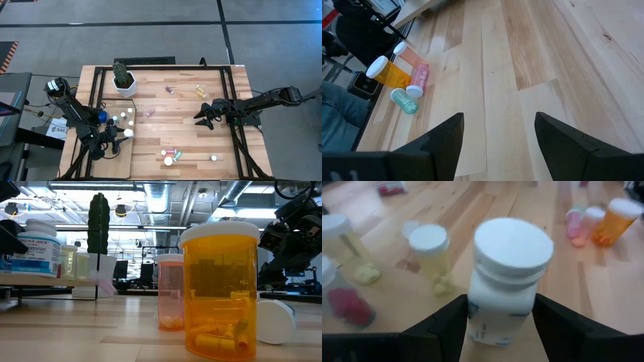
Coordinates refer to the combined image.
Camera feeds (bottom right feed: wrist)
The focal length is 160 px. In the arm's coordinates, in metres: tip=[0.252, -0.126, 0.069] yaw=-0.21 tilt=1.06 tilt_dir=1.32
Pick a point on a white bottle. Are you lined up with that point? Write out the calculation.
White bottle: at (505, 282)
Where the gripper would land if it went straight down: (499, 301)
Offset right in the picture ≈ -0.004 m
Offset up in the picture ≈ -0.012 m, after correcting for the viewing angle (in raw pixels, the point is above the landing spot)
Picture right, in the arm's axes = (cos(yaw), sin(yaw)) = (cos(-0.21), sin(-0.21)) = (0.978, -0.208)
Picture up, in the arm's axes = (-sin(yaw), cos(yaw)) = (0.208, 0.978)
Move = offset right × picture right + offset up × picture up = -0.004 × (0.978, -0.208) + (-0.012) × (0.208, 0.978) = (-0.006, -0.011) m
Target = tip + move = (0.252, -0.126) + (-0.006, -0.011) = (0.246, -0.137) m
Distance to move = √((-0.006)² + (-0.011)²) = 0.013 m
Lined up (within 0.02 m)? 0.013 < 0.02, so yes
